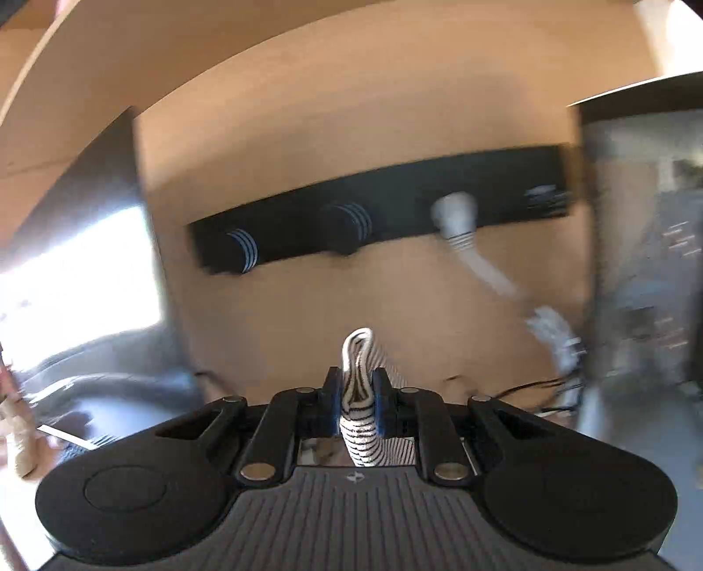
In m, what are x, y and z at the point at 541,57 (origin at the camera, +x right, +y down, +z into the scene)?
(0.203, -0.270, 0.250)

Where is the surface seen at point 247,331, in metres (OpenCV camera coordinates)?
(-0.165, 0.048, 0.460)

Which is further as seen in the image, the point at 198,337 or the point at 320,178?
the point at 198,337

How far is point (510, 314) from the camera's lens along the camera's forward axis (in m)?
0.374

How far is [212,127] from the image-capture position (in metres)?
0.359

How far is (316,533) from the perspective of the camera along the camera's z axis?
40 millimetres

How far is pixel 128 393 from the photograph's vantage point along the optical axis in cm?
29.2

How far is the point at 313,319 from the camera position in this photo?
43.0cm

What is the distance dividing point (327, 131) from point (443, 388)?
35.3 centimetres

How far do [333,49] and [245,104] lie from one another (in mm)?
128

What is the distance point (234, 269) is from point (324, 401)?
36.8 centimetres

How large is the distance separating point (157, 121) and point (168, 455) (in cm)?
50.5

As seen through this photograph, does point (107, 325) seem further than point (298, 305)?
No

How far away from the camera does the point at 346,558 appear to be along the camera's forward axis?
0.036 metres

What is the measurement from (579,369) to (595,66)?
38.8 cm

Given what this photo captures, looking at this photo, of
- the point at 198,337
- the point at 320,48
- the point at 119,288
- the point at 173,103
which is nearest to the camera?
the point at 119,288

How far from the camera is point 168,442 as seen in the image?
0.202ft

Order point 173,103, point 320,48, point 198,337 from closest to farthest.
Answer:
point 320,48
point 173,103
point 198,337

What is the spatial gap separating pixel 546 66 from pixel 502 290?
0.275m

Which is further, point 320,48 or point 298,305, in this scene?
point 298,305

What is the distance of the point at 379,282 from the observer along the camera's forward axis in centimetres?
39.2

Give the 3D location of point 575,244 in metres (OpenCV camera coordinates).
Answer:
(0.255, -0.065, 0.326)

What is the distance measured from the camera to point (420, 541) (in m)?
0.041
